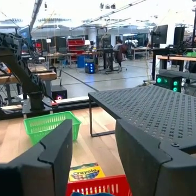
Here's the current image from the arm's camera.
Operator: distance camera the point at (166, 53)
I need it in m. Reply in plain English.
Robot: The camera sees the point at (166, 53) at a depth of 3.701 m.
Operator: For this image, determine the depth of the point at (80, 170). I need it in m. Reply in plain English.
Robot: From the lens, the point at (80, 170) is about 0.378 m away.
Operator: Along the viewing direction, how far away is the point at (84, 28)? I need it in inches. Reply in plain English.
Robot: In this image, the depth of the point at (84, 28) is roughly 199.3 in.
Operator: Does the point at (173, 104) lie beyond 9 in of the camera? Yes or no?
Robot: Yes.
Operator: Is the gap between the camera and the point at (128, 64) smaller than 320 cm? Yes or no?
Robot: No.
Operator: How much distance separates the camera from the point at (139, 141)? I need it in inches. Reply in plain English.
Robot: The point at (139, 141) has a depth from the camera of 3.0 in.
